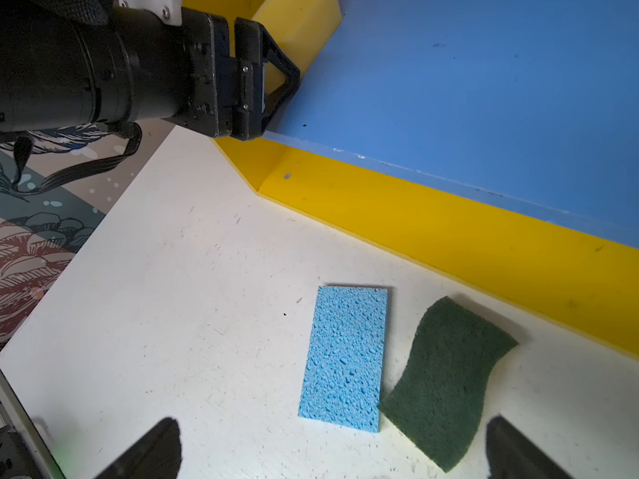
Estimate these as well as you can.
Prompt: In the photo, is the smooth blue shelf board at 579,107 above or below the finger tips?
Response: In the photo, the smooth blue shelf board at 579,107 is above the finger tips.

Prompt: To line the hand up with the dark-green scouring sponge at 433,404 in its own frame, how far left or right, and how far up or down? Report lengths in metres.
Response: You'd move 0.079 m to the right and 0.118 m down.

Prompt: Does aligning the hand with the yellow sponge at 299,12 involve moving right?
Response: No.

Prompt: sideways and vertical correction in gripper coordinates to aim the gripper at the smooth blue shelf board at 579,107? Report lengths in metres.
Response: To center the smooth blue shelf board at 579,107 on the tool axis, the gripper moves 0.140 m to the right and 0.081 m up.

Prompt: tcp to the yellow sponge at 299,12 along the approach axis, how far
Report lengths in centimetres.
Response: About 26.2 cm along the axis.

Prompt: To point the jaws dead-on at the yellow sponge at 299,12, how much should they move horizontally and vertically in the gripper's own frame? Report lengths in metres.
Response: To center the yellow sponge at 299,12 on the tool axis, the gripper moves 0.031 m to the left and 0.146 m up.

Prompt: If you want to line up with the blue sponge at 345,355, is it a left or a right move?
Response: Going by the photo, right.

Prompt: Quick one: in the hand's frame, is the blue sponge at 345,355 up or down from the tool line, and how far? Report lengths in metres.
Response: The up/down move of the end effector in its own frame that lines it up with the blue sponge at 345,355 is 0.119 m down.

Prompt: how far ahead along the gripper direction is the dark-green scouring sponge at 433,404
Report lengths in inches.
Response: Looks like 4.3 in.

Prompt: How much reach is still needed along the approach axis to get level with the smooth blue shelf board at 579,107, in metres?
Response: The smooth blue shelf board at 579,107: 0.133 m.

